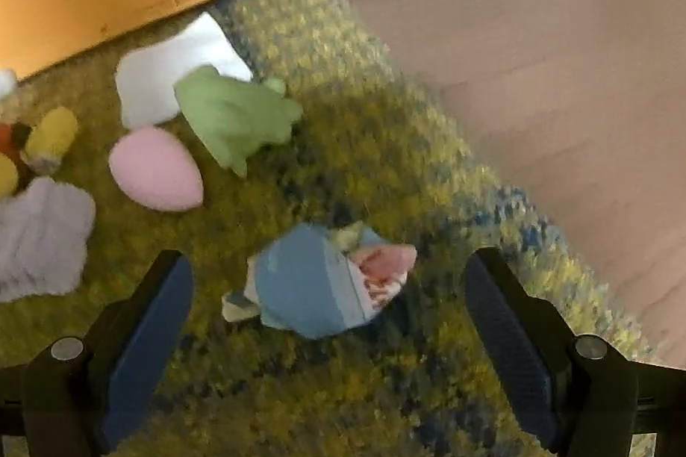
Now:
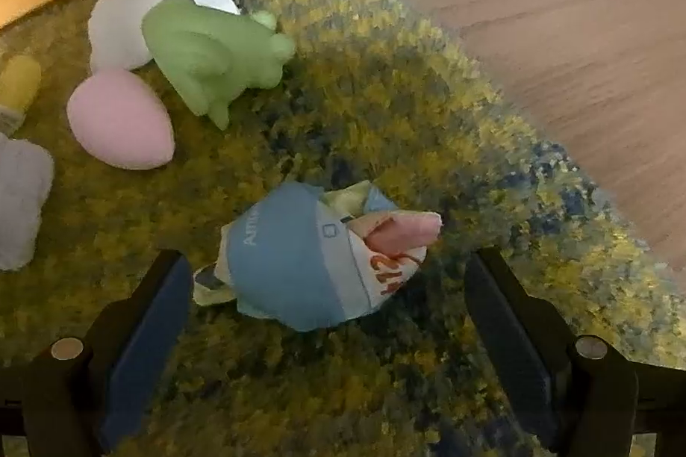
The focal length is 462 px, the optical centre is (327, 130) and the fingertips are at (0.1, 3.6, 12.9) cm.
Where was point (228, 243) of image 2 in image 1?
[255, 270]
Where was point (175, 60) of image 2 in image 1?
[204, 123]
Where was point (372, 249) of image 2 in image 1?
[365, 273]
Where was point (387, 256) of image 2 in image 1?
[376, 279]
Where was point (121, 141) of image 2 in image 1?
[157, 188]
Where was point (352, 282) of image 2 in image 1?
[351, 299]
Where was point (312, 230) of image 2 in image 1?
[320, 260]
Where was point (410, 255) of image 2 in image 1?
[395, 278]
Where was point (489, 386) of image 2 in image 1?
[460, 380]
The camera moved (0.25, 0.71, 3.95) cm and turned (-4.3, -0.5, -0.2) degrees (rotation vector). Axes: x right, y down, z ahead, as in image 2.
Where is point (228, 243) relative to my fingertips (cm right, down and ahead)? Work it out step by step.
In image 1: (255, 270)
Lens distortion: small
Corrected for the turn = (255, 270) rotated by (4.3, 0.5, 0.2) degrees = (260, 233)
Shift in x = 260 - 228 = 32 px
Pixels from centre = 260 - 327 = -67 px
Depth = (focal length × move right - pixels from centre × move ahead) / shift = (462 × 0.25 - (-67) × 3.95) / 32 = (115.5 - (-264.65)) / 32 = 380.15 / 32 = 11.9 cm
Right of the camera ≈ -2.7 cm
Down from the camera ≈ 3.0 cm
Offset = (right, down, depth) - fingertips = (-2.7, 3.0, 11.9) - (0.1, 3.6, 12.9) = (-2.8, -0.6, -1.0) cm
Between the fingers? maybe
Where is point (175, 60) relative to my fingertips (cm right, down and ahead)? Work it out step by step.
In image 1: (204, 123)
Lens distortion: too large to triangulate
Depth by eye ≈ 15.3 cm
Right of the camera ≈ -5.3 cm
Down from the camera ≈ -2.4 cm
Offset = (right, down, depth) - fingertips = (-5.3, -2.4, 15.3) - (0.1, 3.6, 12.9) = (-5.4, -6.0, 2.4) cm
Between the fingers? no
